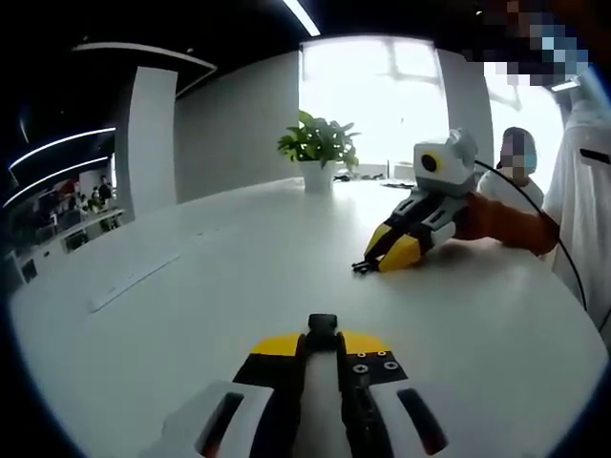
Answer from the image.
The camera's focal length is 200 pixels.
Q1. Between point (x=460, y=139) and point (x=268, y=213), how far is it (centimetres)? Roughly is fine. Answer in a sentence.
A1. The actual distance between point (x=268, y=213) and point (x=460, y=139) is close to 43cm.

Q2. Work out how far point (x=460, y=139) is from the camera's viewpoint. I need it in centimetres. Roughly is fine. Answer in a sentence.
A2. The range from the camera to point (x=460, y=139) is 17cm.

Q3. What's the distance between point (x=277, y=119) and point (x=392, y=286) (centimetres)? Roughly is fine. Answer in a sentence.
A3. The actual distance between point (x=277, y=119) and point (x=392, y=286) is close to 249cm.

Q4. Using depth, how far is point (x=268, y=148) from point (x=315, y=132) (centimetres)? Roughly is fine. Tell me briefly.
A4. Straight-line distance, point (x=268, y=148) to point (x=315, y=132): 173cm.

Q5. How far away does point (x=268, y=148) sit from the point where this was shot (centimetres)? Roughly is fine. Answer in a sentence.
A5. Relative to the camera, point (x=268, y=148) sits at a depth of 225cm.

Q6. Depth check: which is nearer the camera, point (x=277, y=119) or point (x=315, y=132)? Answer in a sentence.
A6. When point (x=277, y=119) and point (x=315, y=132) are compared by distance to the camera, the closer is point (x=315, y=132).

